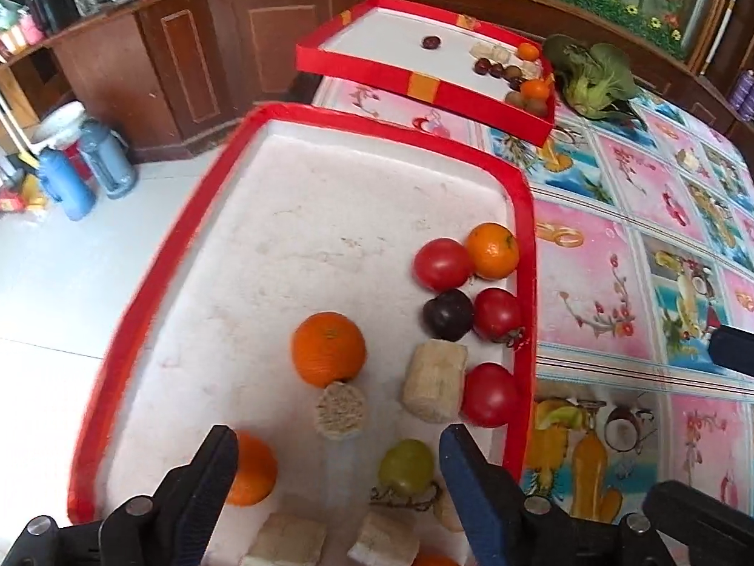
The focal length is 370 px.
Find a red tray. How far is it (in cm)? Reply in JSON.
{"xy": [448, 95], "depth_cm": 28.0}
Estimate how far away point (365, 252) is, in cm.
22.1
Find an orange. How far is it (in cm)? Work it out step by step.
Position in the image: (327, 341)
Edge pixels: (292, 360), (362, 336)
Apparent span = √((362 - 292)² + (360 - 336)²) = 74 px
True span ≈ 3.4 cm
Distance from the camera = focal length × true span / apparent span = 370 × 3.4 / 74 = 17.0 cm
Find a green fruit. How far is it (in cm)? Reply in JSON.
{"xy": [405, 472], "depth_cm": 15.4}
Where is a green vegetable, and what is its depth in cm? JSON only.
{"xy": [597, 81], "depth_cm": 26.9}
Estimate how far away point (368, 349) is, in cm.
19.7
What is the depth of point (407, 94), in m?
0.305
